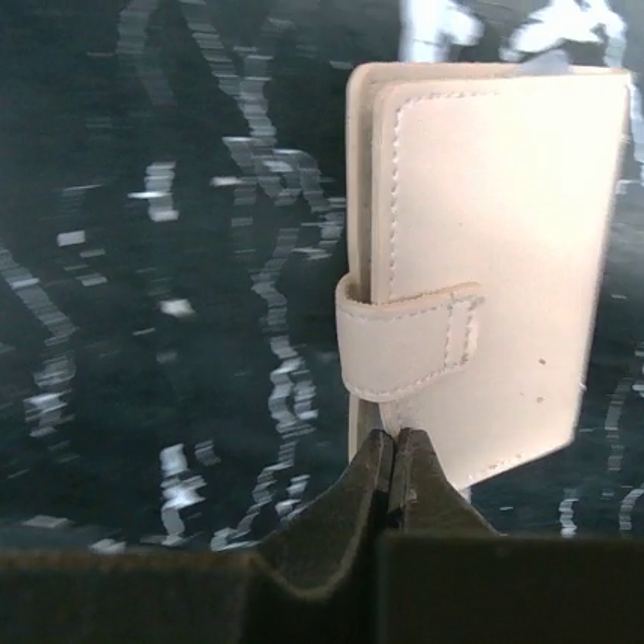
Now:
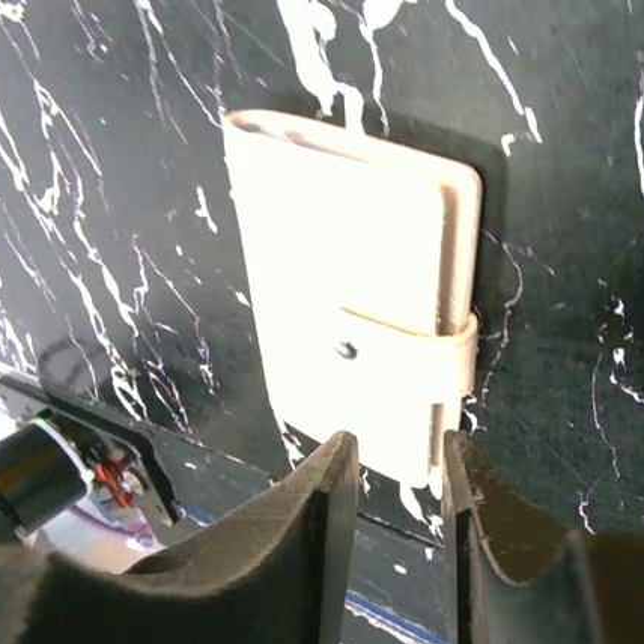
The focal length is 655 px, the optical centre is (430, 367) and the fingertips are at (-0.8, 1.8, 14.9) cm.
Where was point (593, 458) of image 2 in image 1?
[595, 457]
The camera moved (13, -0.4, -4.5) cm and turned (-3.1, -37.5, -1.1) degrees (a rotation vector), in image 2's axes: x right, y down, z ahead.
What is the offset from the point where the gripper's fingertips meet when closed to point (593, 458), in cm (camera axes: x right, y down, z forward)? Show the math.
Same point in image 1: (595, 457)
Lens distortion: small
Corrected for the turn = (595, 457) rotated by (3.1, 37.5, 1.1) degrees = (1249, 470)
Disparity in x = 1249 - 593 = 656 px
Pixels from centre = 1249 - 430 = 819 px
Depth = (focal length · move right - pixels from centre · move ahead) / disparity = (655 · 13 - 819 · (-4.5)) / 656 = (8515 - (-3685.5)) / 656 = 12200.5 / 656 = 18.6 cm
Right of the camera = (x - centre x) · depth / focal length = (593 - 430) · 18.6 / 655 = 4.6 cm
Down from the camera = (y - centre y) · depth / focal length = (458 - 367) · 18.6 / 655 = 2.6 cm
From the fingertips = (right, down, depth) - fingertips = (4.6, 2.6, 18.6) - (-0.8, 1.8, 14.9) = (5.4, 0.8, 3.7) cm
Between the fingers? no
